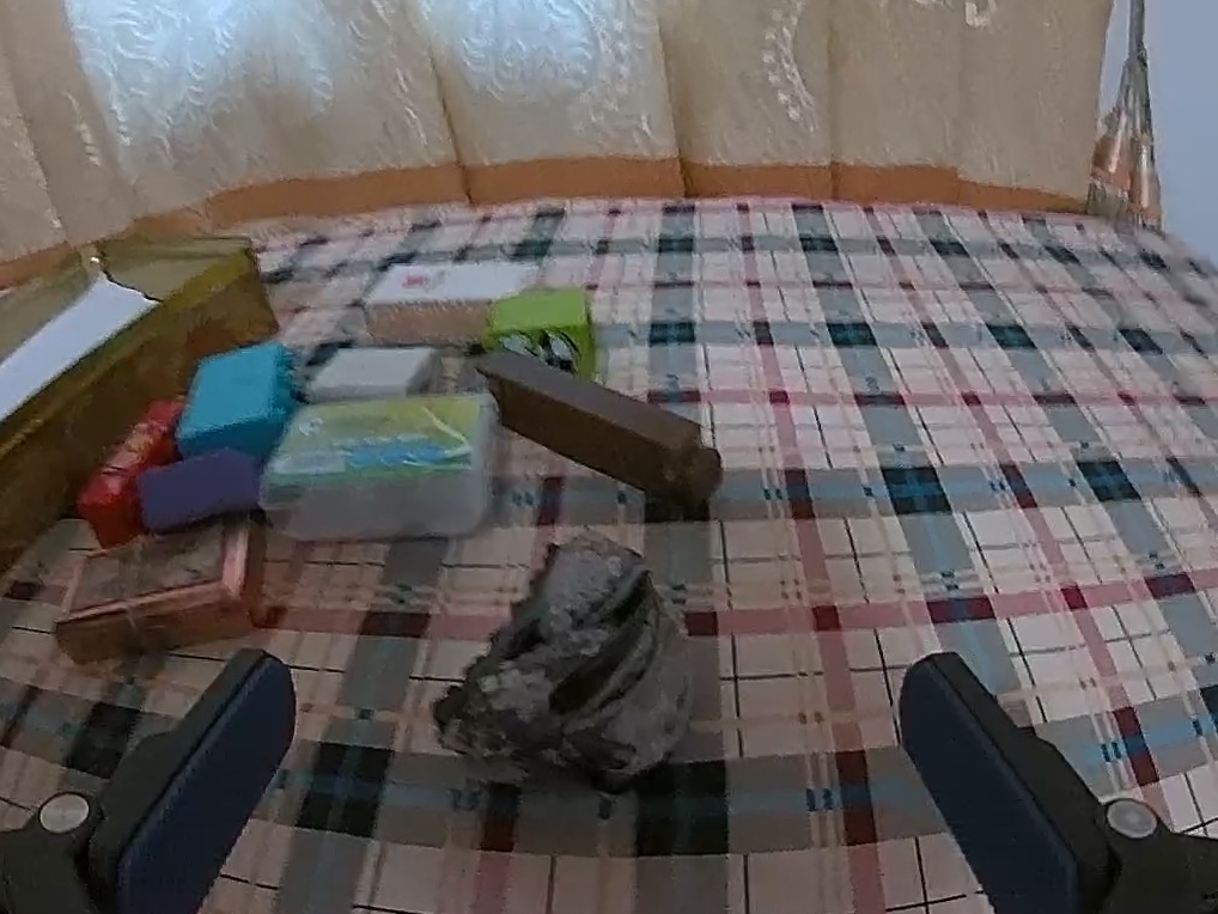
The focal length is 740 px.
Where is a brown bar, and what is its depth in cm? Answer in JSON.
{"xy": [656, 449], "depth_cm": 23.2}
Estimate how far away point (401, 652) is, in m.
0.198
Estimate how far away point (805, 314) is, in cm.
33.9
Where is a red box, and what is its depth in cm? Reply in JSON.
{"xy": [110, 504], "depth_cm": 21.5}
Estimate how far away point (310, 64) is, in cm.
42.3
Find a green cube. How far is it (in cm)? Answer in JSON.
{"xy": [549, 326], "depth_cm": 28.4}
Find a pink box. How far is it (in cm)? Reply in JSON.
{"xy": [151, 595], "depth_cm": 19.6}
